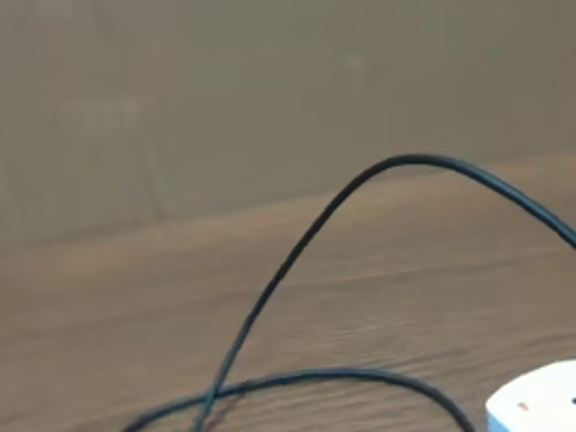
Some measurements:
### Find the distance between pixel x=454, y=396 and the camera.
Approximately 14.3 in.

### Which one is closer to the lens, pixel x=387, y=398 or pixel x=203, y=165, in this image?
Pixel x=387, y=398.

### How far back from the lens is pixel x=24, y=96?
Approximately 24.4 in.

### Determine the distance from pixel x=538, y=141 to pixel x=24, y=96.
Approximately 17.7 in.

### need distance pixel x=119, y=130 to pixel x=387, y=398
Approximately 14.5 in.

